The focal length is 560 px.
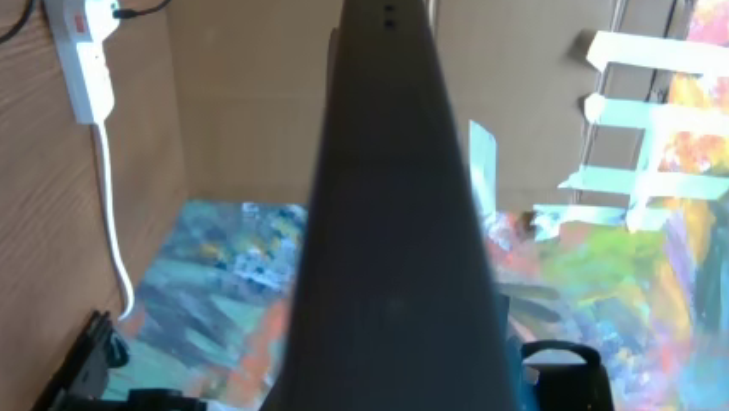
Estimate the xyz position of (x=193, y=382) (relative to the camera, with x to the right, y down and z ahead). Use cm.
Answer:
(-40.8, 41.9, 131.9)

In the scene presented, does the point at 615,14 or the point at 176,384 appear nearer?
the point at 615,14

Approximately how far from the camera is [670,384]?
4.348 ft

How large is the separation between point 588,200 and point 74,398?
90.8 cm

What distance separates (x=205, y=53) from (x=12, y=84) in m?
0.462

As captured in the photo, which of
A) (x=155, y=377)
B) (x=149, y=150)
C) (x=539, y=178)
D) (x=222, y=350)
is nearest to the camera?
(x=155, y=377)

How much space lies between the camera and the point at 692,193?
3.499ft

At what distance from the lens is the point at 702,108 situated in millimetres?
977

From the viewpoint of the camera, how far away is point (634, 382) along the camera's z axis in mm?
1325

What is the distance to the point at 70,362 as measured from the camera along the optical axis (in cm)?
62.3

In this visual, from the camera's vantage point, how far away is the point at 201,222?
1112 mm

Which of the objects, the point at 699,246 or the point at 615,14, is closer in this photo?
the point at 615,14

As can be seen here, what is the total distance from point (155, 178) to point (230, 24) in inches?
11.15

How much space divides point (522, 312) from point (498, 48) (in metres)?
0.586

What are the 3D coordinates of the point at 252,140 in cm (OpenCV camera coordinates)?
(-20.7, -12.0, 101.0)

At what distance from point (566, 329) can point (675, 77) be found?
57.8cm

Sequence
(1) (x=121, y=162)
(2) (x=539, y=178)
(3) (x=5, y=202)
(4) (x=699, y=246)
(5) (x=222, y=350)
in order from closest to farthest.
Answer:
(3) (x=5, y=202)
(1) (x=121, y=162)
(2) (x=539, y=178)
(4) (x=699, y=246)
(5) (x=222, y=350)

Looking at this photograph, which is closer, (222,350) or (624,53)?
(624,53)

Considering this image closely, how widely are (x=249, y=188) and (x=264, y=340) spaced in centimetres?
38.7

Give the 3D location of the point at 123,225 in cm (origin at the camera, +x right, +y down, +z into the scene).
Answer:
(-33.9, 2.9, 76.2)

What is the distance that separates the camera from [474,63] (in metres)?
0.936

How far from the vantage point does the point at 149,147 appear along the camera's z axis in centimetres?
84.3

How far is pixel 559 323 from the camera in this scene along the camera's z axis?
123.5 centimetres
